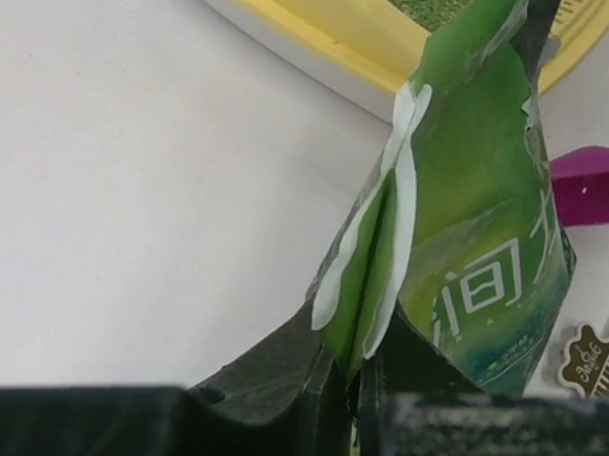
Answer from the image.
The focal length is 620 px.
With respect to the gripper tips, the lateral displacement of the magenta scoop seen at <605, 191> is 15.6 centimetres to the right.
The forward distance from the fingertips along the approach axis to the magenta scoop seen at <605, 191> is 19.6 centimetres.
